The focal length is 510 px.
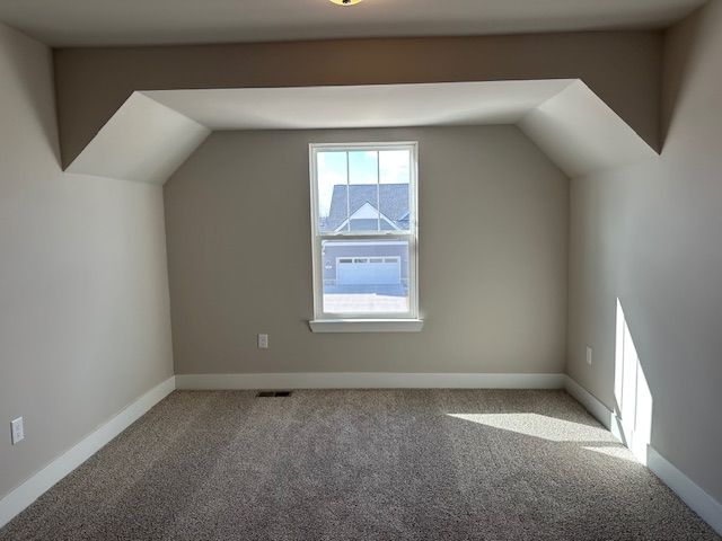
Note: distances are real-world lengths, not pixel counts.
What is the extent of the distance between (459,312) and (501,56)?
204 cm

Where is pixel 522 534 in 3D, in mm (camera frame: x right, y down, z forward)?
(699, 1142, 2199)

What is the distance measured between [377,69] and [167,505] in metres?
2.43

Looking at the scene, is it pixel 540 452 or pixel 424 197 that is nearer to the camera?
pixel 540 452

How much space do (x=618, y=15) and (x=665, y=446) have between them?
7.04 ft

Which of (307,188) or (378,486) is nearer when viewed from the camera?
(378,486)

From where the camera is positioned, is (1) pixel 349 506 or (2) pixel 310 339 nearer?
(1) pixel 349 506

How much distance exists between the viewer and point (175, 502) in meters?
2.50

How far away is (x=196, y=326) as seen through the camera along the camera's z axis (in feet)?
13.7

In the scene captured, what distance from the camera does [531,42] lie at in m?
2.63

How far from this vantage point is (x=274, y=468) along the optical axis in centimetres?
283

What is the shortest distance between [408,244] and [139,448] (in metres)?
2.38

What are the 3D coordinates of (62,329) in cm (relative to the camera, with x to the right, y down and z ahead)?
(-163, 32, 279)

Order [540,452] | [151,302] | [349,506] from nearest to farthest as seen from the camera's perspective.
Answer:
[349,506], [540,452], [151,302]

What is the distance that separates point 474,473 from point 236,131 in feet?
9.78

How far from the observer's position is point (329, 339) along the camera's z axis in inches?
163

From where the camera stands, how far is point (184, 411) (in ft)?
12.1

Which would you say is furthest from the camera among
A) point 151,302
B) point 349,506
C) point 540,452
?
point 151,302

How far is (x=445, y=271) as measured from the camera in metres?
4.04

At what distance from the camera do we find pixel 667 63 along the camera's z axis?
2.58m

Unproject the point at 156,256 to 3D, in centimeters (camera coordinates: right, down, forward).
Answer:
(-159, -11, 395)

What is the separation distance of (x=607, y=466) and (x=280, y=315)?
2.52 meters

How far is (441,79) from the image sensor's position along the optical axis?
268 centimetres
